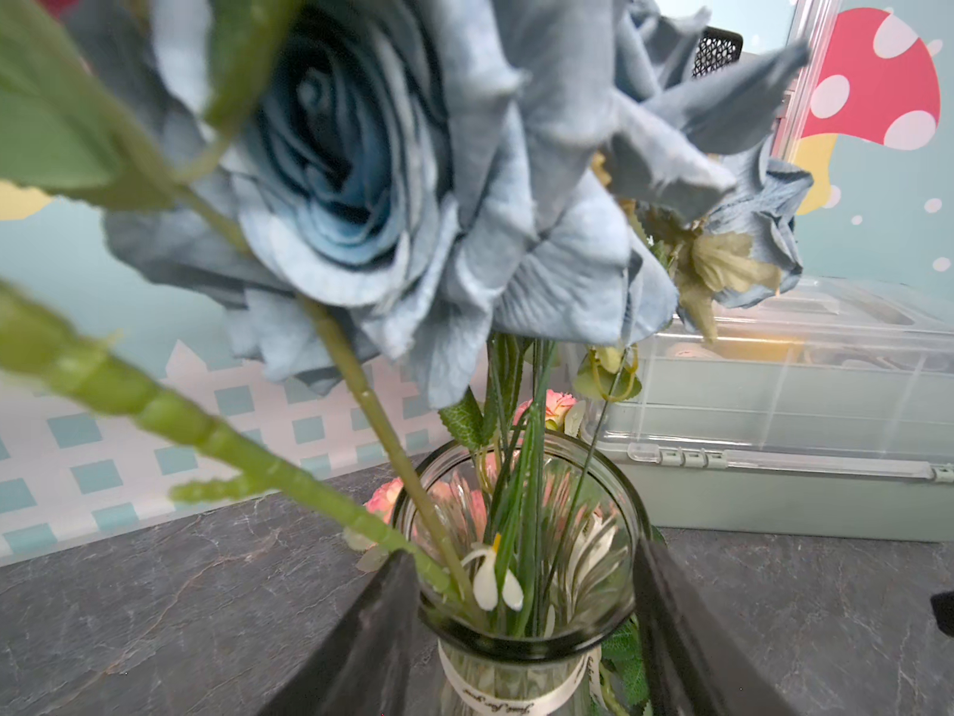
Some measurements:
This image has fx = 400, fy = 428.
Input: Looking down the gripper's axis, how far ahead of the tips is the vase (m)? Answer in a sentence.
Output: The approach-axis offset between the TCP and the vase is 0.018 metres.
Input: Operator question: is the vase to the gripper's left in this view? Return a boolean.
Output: True
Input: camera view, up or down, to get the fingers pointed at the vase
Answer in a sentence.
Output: In image space, the end effector points at the vase after moving down.
